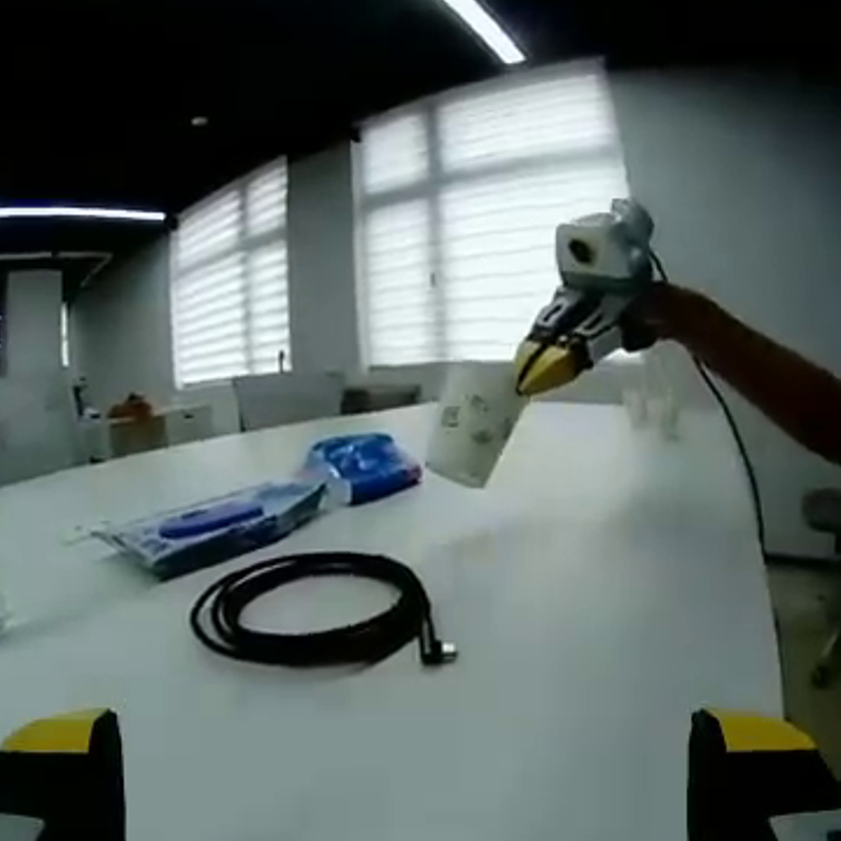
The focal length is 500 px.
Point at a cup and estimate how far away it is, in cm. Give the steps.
Position in the image: (480, 398)
Opposite edges: (456, 479), (495, 362)
Size in the image = √((495 - 456)² + (479 - 362)²) = 123 px
Real size ≈ 9.4 cm
Depth = focal length × real size / size in the image = 500 × 9.4 / 123 = 38.2 cm
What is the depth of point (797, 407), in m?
0.369
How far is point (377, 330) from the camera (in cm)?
296.8
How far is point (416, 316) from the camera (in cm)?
279.8
